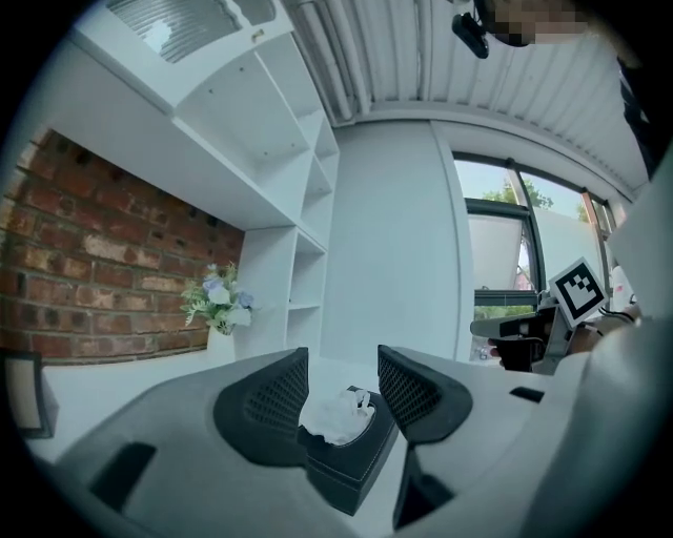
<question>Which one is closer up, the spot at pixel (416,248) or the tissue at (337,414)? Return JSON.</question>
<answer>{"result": "tissue at (337,414)"}</answer>
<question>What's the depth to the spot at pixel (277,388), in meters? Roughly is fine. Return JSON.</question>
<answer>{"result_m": 0.07}</answer>
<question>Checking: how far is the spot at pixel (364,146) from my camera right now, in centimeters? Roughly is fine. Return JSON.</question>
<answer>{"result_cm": 117}</answer>
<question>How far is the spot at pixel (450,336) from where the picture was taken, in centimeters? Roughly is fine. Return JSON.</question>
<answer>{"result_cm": 79}</answer>
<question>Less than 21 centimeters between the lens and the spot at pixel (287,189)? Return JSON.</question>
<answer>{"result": false}</answer>
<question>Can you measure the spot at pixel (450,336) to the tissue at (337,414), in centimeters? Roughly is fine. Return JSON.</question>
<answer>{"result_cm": 88}</answer>
